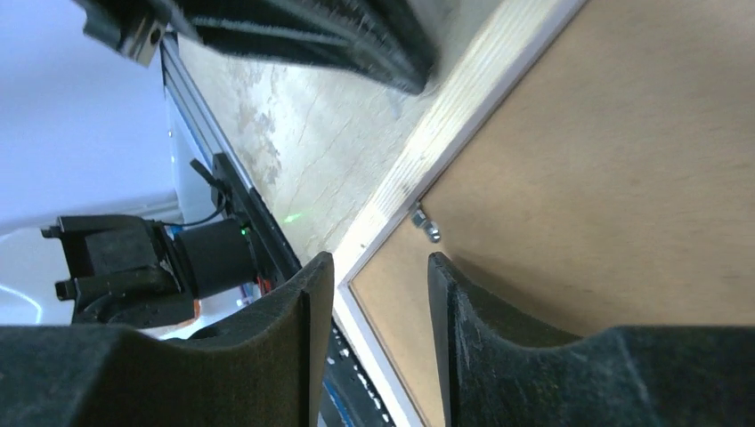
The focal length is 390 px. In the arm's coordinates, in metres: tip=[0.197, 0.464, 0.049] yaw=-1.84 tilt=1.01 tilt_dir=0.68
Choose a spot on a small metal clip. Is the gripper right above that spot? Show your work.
Small metal clip: at (420, 220)
Going straight down, the gripper lands at: (426, 243)
Offset right in the image: about -0.003 m
Offset up in the image: about 0.011 m
Image right, in the arm's axes = (cos(yaw), sin(yaw)) = (cos(-1.84), sin(-1.84)) = (-0.266, -0.964)
Image up, in the arm's axes = (-sin(yaw), cos(yaw)) = (0.964, -0.266)
Move = offset right * image right + offset up * image up = -0.003 * (-0.266, -0.964) + 0.011 * (0.964, -0.266) = (0.011, 0.000) m
Target = tip + move = (0.197, 0.464) + (0.011, 0.000) = (0.208, 0.464) m
Length of the move = sqrt(0.011^2 + 0.000^2) = 0.011 m
Lined up (within 0.02 m)? 0.011 < 0.02, so yes
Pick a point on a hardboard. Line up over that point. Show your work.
Hardboard: at (588, 204)
Going straight down, the gripper lands at: (426, 243)
Offset right in the image: about 0.062 m
Offset up in the image: about 0.035 m
Image right, in the arm's axes = (cos(yaw), sin(yaw)) = (cos(-1.84), sin(-1.84)) = (-0.266, -0.964)
Image up, in the arm's axes = (-sin(yaw), cos(yaw)) = (0.964, -0.266)
Move = offset right * image right + offset up * image up = 0.062 * (-0.266, -0.964) + 0.035 * (0.964, -0.266) = (0.017, -0.069) m
Target = tip + move = (0.197, 0.464) + (0.017, -0.069) = (0.214, 0.395) m
Length of the move = sqrt(0.017^2 + (-0.069)^2) = 0.071 m
Lined up to begin with (within 0.02 m)? 0.071 >= 0.02, so no
